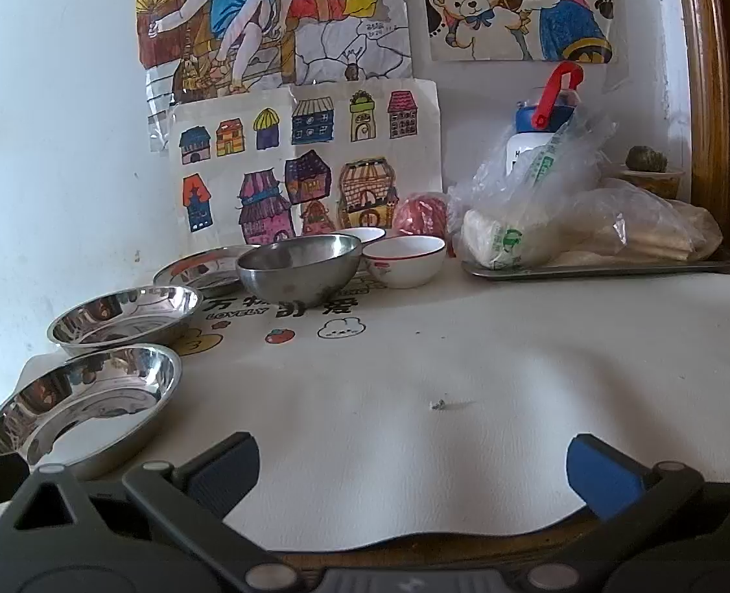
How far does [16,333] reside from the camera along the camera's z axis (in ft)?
2.421

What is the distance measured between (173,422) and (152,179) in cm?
45.9

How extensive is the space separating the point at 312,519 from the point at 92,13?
743mm

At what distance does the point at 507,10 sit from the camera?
530 millimetres

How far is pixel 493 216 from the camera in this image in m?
0.443

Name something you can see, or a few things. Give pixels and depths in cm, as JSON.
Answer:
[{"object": "bagged food", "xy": [537, 221], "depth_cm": 42.2}]

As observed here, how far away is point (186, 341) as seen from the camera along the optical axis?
1.395 feet

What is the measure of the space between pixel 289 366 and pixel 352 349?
0.165ft

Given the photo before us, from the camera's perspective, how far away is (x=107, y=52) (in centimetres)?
56.8

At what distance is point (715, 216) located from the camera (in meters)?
0.483

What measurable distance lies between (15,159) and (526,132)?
0.786 metres

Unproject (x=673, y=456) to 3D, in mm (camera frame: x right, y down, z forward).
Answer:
(152, 79, 193)

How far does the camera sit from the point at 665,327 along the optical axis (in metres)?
0.318

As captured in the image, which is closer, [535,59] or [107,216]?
[535,59]

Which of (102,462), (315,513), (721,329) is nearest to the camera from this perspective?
(315,513)

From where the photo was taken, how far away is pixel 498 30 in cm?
54.1

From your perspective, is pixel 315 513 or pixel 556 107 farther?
pixel 556 107

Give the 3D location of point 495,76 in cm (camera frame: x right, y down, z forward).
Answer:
(16.3, -29.0, 56.3)
